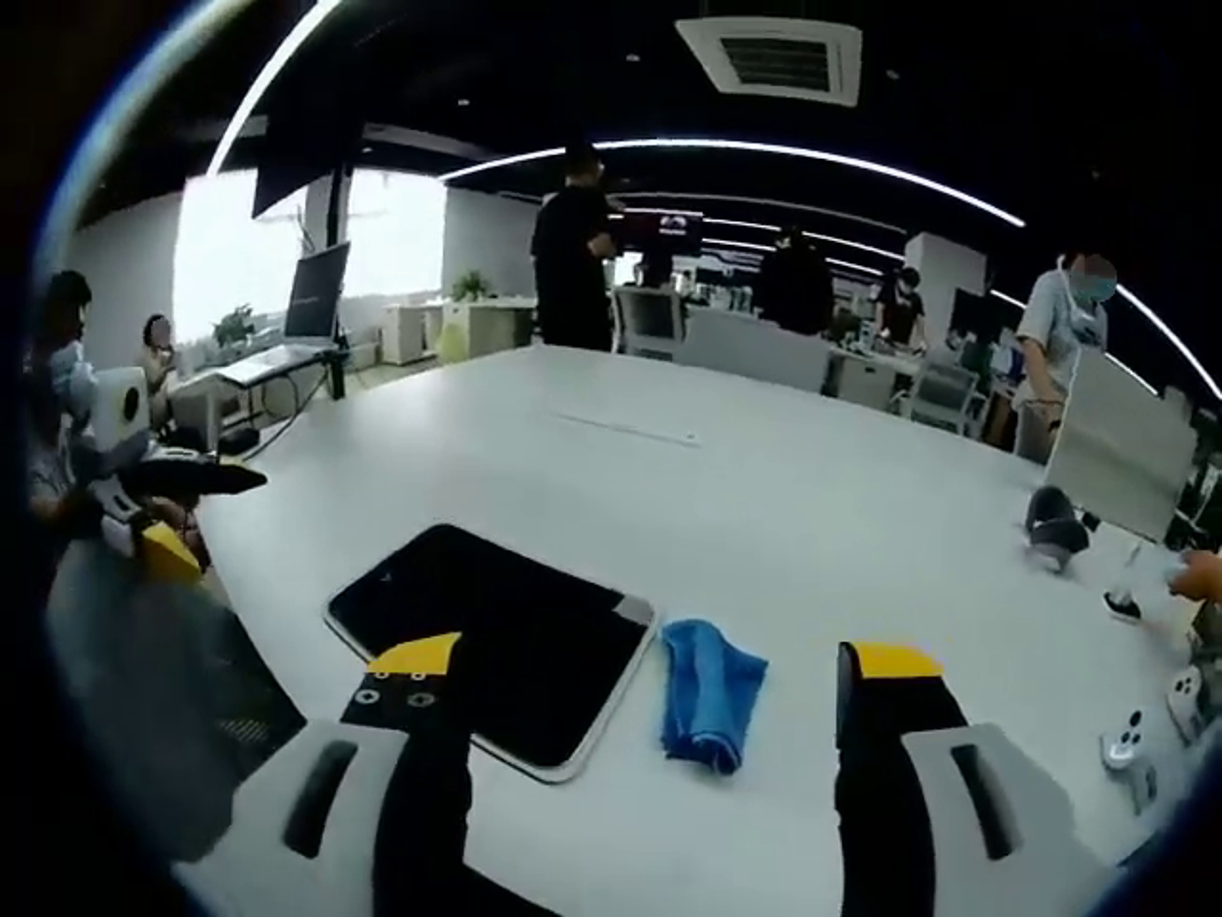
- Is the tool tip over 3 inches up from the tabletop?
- yep
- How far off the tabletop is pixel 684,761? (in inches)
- around 0.0 inches
